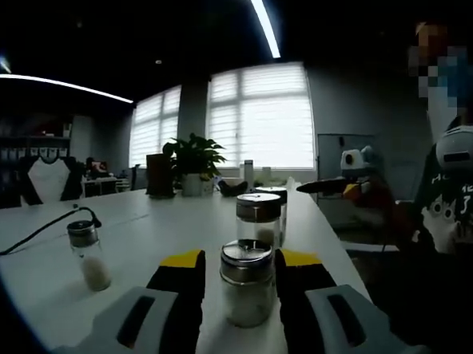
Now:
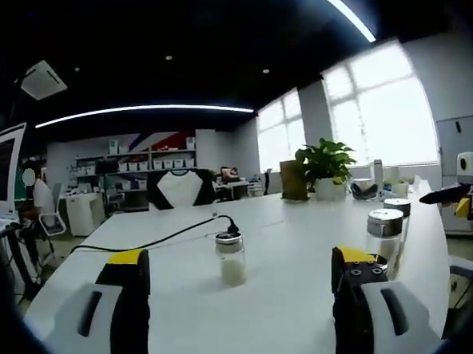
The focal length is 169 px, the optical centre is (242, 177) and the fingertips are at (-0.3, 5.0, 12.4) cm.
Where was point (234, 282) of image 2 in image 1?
[98, 285]
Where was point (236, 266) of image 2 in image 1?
[97, 264]
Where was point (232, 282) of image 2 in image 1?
[96, 285]
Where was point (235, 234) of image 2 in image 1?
[89, 225]
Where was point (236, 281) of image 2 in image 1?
[100, 284]
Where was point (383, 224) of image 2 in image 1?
[256, 206]
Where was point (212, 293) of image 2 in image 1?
[75, 302]
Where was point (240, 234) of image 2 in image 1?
[100, 227]
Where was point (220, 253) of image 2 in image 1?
[75, 249]
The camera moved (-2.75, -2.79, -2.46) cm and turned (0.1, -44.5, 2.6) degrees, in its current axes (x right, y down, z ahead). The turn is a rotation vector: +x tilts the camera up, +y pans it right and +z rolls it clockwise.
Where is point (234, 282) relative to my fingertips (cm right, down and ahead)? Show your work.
Match in image 1: (98, 285)
Lens distortion: too large to triangulate
Depth ≈ 24.2 cm
Right of the camera ≈ -1.3 cm
Down from the camera ≈ 17.6 cm
Offset = (right, down, depth) − fingertips = (-1.3, 17.6, 24.2) − (-0.3, 5.0, 12.4) = (-1.0, 12.6, 11.8) cm
Would the fingertips close on that exact spot? no
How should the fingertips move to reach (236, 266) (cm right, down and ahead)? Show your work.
Match in image 1: (97, 264)
Lens distortion: too large to triangulate
Depth ≈ 24.5 cm
Right of the camera ≈ -0.8 cm
Down from the camera ≈ 14.4 cm
Offset = (right, down, depth) − fingertips = (-0.8, 14.4, 24.5) − (-0.3, 5.0, 12.4) = (-0.5, 9.4, 12.1) cm
Would the fingertips close on that exact spot? no
